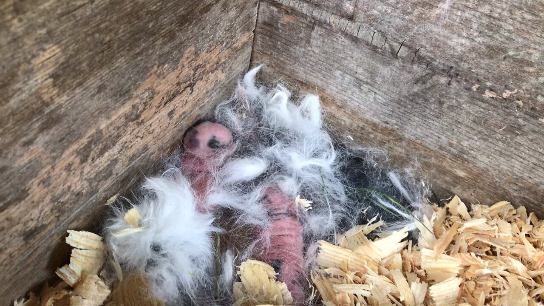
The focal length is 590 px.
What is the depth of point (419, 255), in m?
0.385
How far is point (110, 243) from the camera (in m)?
0.367
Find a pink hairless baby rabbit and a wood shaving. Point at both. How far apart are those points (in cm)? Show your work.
Pink hairless baby rabbit: at (284, 243), depth: about 37.5 cm
Wood shaving: at (259, 286), depth: about 35.9 cm
Difference across the image: about 2.8 cm
Depth difference = 37.5 - 35.9 = 1.6 cm
Distance = sqrt(difference across the image^2 + depth difference^2) = sqrt(2.8^2 + 1.6^2) = 3.2 cm
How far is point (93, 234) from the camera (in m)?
0.361
